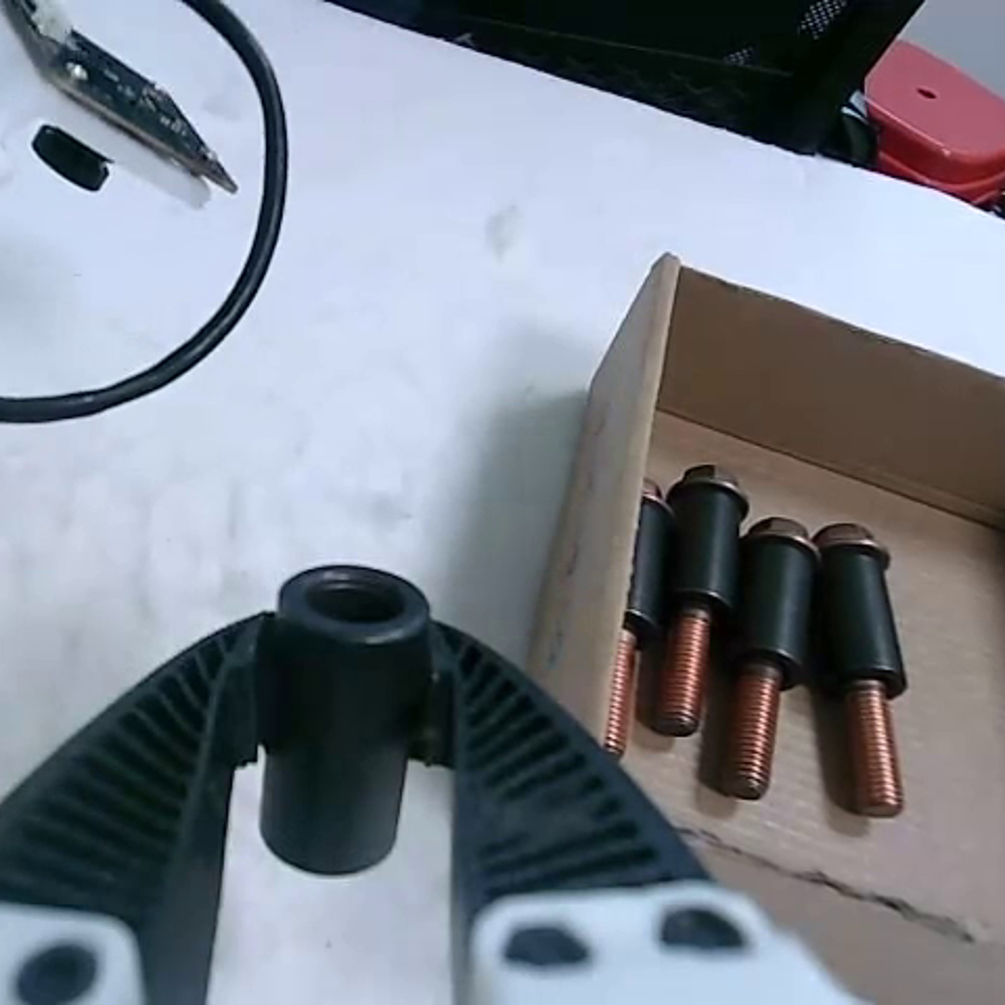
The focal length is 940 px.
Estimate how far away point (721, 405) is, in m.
0.278
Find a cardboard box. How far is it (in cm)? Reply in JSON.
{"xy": [604, 503], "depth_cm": 20.4}
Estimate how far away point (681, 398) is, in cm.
28.0
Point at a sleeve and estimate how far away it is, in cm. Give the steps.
Position in the image: (344, 723)
Edges: (328, 873), (359, 566)
Size in pixels = √((359 − 328)² + (873 − 566)²) = 309 px
True size ≈ 4.2 cm
Distance from the camera = focal length × true size / size in pixels = 940 × 4.2 / 309 = 12.8 cm
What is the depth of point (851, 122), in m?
0.667
